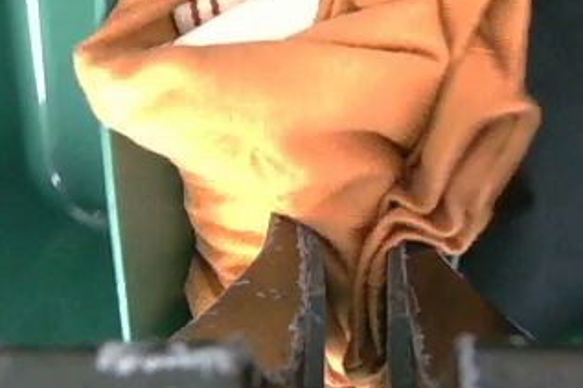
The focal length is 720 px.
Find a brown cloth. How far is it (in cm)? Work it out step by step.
Pixel: (381, 125)
Edge pixels: (99, 28), (478, 232)
Size in the image = sqrt((478 - 99)^2 + (232 - 28)^2) = 430 px
Real size ≈ 6.8 cm
Depth = focal length * real size / size in the image = 720 * 6.8 / 430 = 11.4 cm
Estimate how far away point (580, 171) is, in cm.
13.8
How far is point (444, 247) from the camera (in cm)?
11.2
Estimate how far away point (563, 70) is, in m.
0.131
